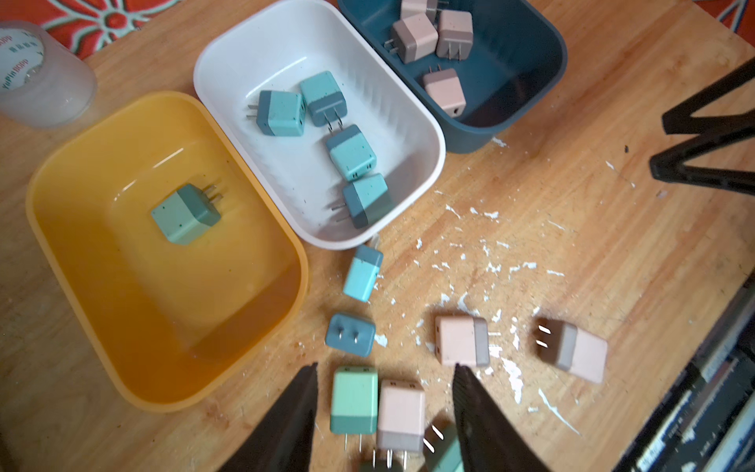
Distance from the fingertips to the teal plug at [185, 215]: 262 mm.
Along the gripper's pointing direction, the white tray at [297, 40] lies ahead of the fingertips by 310 mm.
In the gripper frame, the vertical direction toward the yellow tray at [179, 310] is down.
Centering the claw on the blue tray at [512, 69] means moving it 169 mm to the right and 105 mm up.
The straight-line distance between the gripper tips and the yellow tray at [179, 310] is 267 mm.
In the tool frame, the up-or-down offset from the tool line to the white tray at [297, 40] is 133 mm up.
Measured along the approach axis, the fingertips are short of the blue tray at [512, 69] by 329 mm.
